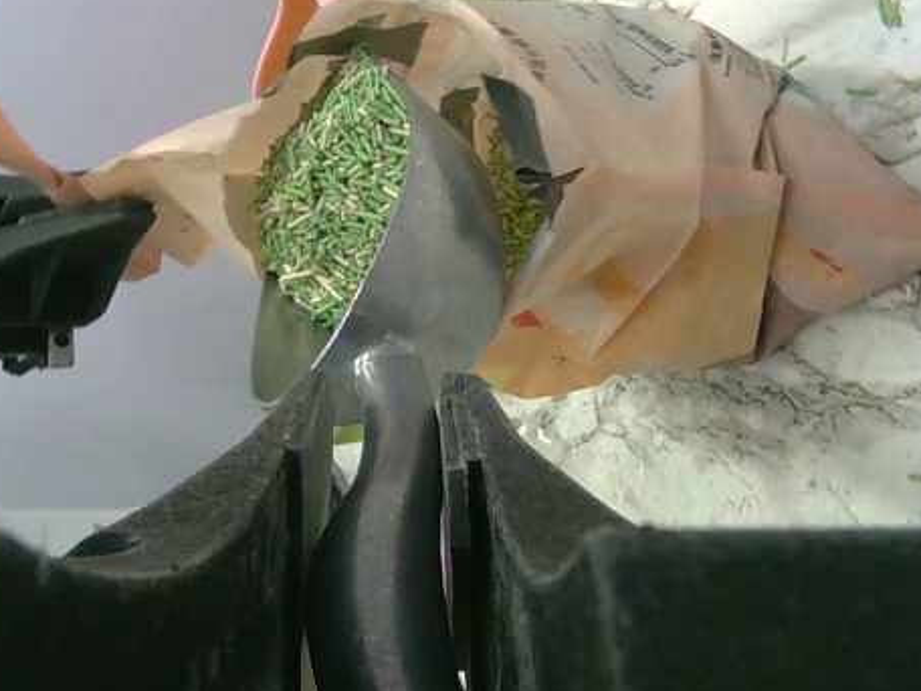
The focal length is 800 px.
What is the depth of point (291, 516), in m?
0.096
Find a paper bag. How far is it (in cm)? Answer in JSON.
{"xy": [720, 215], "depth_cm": 26.0}
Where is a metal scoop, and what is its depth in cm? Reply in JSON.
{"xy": [425, 312], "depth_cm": 16.8}
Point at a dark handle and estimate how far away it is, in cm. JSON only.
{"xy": [384, 663], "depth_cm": 9.0}
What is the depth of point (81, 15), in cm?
78.3
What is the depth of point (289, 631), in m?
0.094
